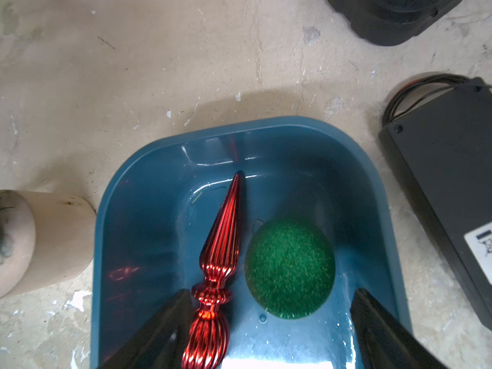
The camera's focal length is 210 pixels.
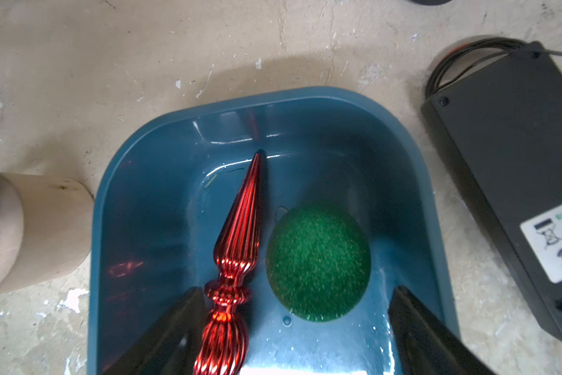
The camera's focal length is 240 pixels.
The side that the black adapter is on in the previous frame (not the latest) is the right.
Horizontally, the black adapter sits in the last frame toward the right.
